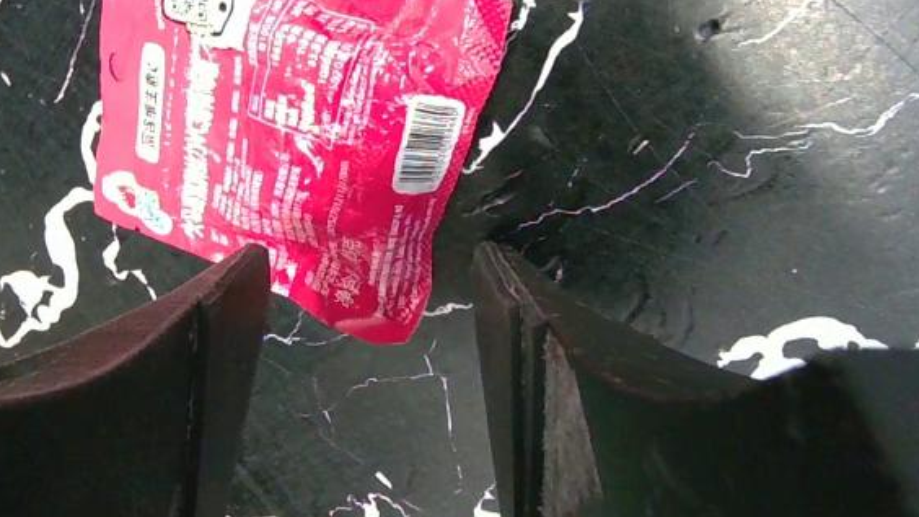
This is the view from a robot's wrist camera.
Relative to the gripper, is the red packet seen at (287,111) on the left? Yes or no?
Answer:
yes
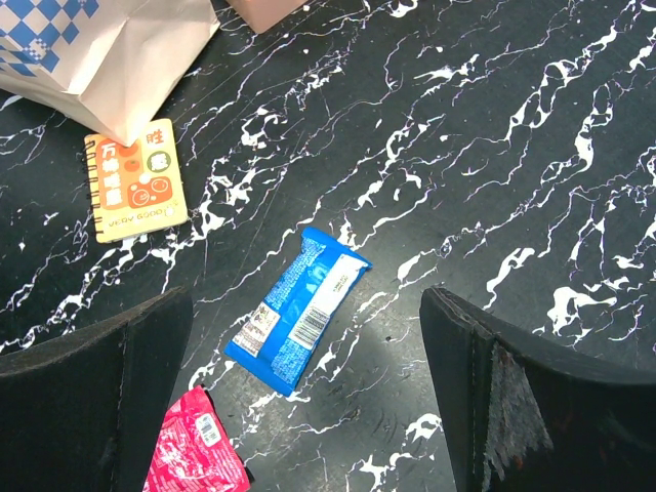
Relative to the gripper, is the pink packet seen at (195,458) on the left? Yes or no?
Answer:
yes
